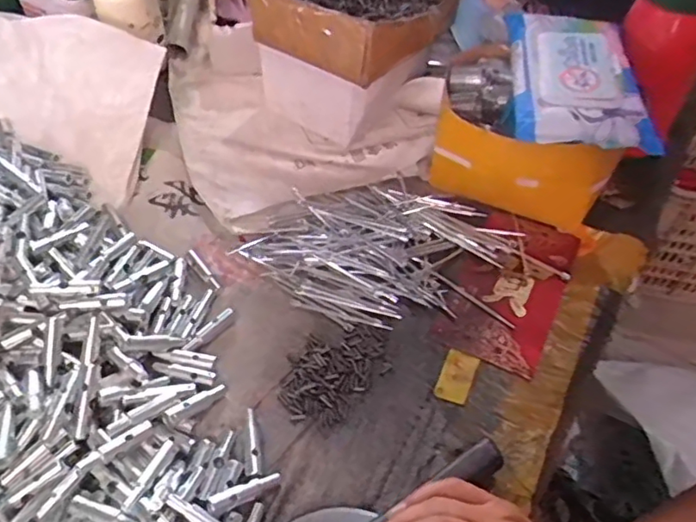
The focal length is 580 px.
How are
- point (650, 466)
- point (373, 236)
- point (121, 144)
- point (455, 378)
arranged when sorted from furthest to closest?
point (650, 466) → point (121, 144) → point (373, 236) → point (455, 378)

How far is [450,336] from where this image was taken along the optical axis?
18.93 inches

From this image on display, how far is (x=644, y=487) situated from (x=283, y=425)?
843 millimetres

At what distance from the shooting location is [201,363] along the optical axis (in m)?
0.45

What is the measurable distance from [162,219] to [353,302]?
204 mm

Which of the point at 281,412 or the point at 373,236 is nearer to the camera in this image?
the point at 281,412

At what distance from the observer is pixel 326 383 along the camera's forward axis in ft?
1.45

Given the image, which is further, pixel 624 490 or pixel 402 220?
pixel 624 490

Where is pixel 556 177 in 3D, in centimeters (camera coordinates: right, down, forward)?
(18.9, -7.6, 52.6)

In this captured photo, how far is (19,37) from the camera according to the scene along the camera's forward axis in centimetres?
62.3

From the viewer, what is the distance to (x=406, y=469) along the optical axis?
40.8 cm

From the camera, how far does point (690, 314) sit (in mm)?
1412

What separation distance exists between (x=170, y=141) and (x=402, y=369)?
0.35 m

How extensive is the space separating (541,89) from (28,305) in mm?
466

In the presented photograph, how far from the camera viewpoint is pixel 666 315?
1.42 meters

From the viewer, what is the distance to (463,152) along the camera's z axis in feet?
1.80

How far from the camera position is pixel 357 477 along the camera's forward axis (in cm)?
40.2

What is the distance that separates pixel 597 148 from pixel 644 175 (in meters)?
0.12

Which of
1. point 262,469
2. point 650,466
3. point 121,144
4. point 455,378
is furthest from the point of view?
point 650,466

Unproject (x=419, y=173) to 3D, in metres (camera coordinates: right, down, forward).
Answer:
(0.074, -0.091, 0.603)

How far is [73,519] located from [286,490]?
13.5 cm

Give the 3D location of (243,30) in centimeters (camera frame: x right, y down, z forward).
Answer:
(-10.9, -24.1, 60.5)

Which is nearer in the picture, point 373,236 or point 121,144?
point 373,236
